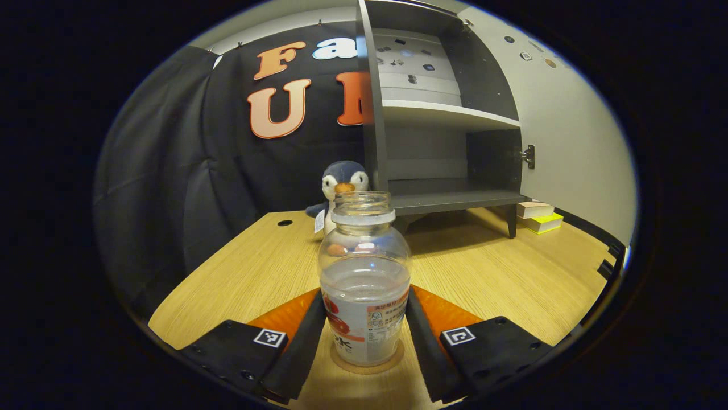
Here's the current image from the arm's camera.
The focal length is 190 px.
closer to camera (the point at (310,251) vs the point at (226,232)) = the point at (310,251)
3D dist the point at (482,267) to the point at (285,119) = 88.7 centimeters
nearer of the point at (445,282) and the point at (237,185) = the point at (445,282)
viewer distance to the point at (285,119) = 65.4 centimeters
